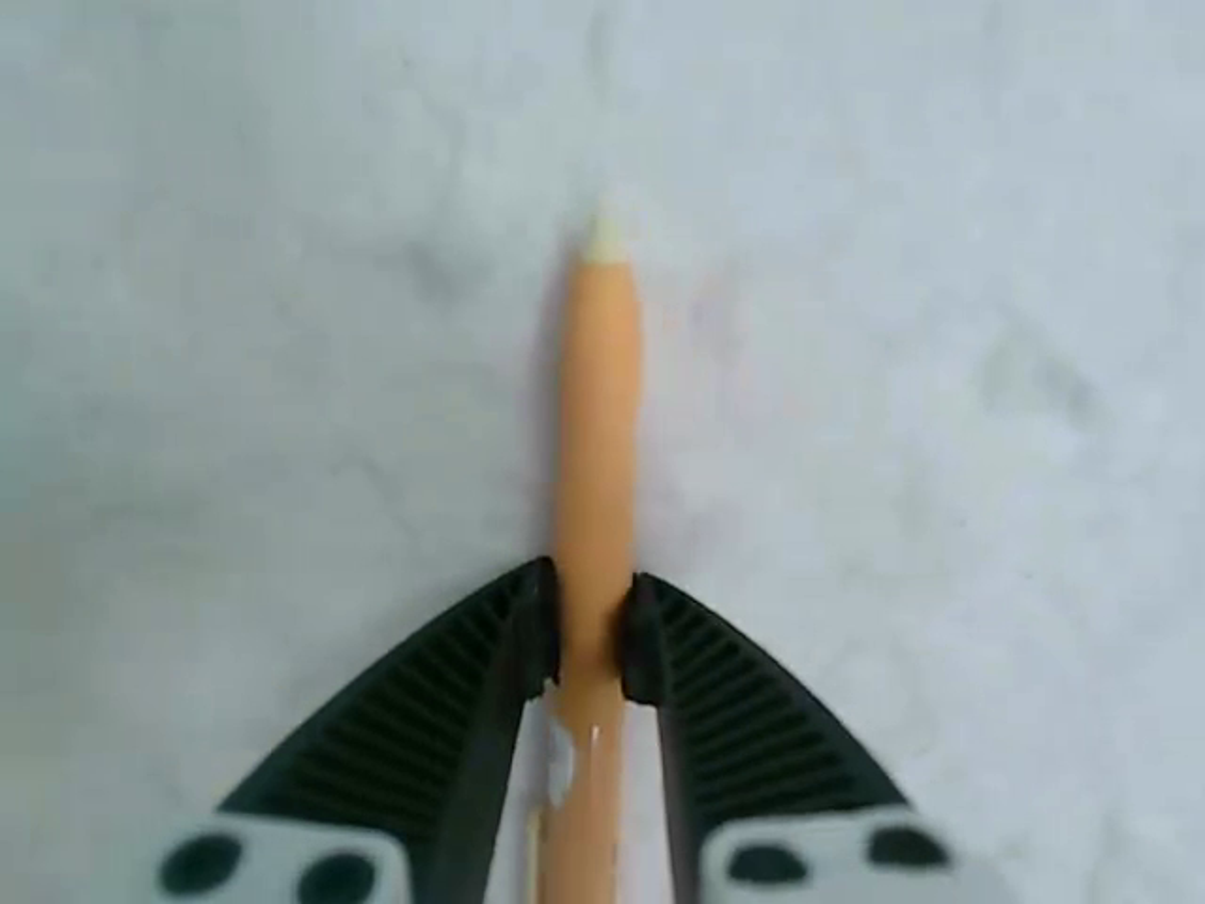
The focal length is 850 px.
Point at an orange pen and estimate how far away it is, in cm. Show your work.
Location: (599, 413)
Edges: (554, 560), (633, 564)
Span in pixels = √((633 − 554)² + (564 − 560)²) = 79 px
Real span ≈ 1.2 cm
Depth = focal length × real span ÷ span in pixels = 850 × 1.2 ÷ 79 = 12.9 cm
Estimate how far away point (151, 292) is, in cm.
12.5
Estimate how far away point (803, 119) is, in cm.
12.2
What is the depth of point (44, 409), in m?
0.128
